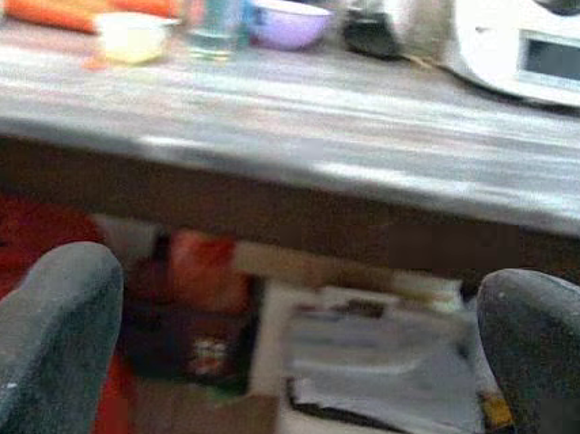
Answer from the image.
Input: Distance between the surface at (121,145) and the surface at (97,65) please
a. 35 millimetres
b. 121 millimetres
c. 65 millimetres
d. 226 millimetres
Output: d
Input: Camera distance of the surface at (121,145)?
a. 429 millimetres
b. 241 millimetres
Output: a
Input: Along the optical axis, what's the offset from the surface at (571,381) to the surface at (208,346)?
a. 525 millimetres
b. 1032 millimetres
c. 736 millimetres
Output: b
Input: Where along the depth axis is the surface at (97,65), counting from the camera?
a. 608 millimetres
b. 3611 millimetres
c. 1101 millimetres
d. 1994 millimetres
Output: a
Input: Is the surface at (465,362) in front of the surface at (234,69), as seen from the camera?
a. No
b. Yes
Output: a
